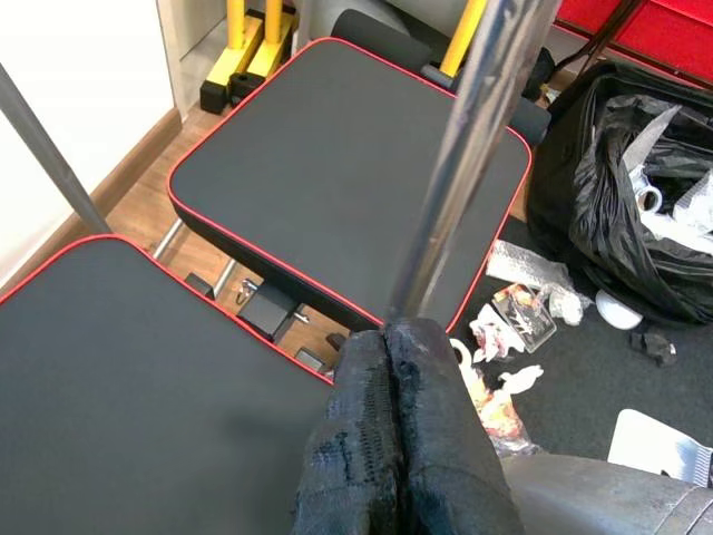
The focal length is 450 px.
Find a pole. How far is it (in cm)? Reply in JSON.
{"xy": [16, 108], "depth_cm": 37.9}
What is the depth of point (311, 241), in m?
0.363
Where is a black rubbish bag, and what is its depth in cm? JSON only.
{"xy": [583, 212], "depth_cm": 81.7}
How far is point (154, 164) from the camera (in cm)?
93.1
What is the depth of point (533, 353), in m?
0.855
